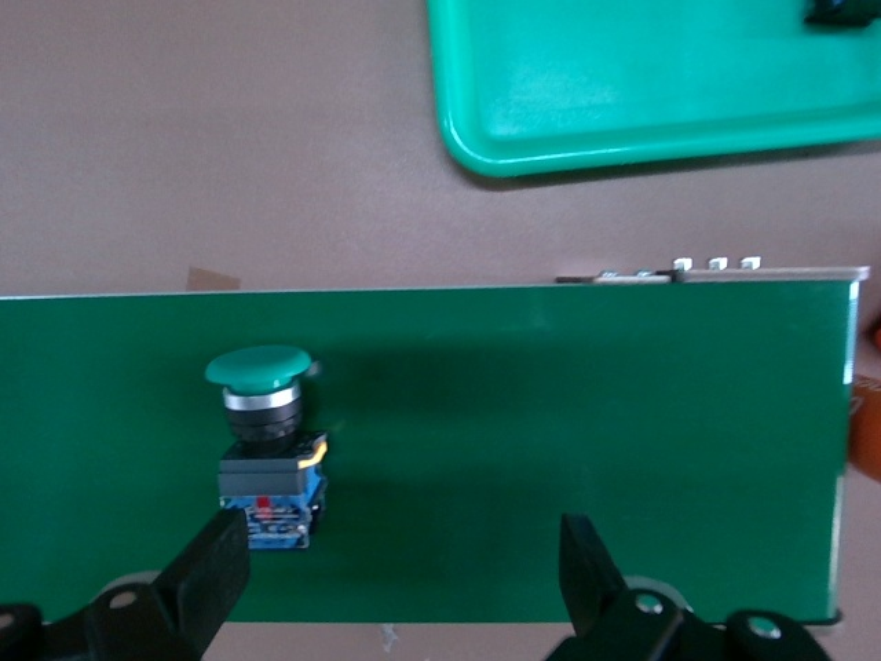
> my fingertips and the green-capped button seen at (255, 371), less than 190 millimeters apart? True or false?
true
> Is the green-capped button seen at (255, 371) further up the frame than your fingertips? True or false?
true
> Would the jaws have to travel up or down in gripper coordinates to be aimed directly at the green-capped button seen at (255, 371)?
up
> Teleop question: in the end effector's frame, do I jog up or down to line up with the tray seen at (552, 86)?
up
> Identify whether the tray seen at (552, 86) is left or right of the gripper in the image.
right
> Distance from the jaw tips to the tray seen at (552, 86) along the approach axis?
129 millimeters
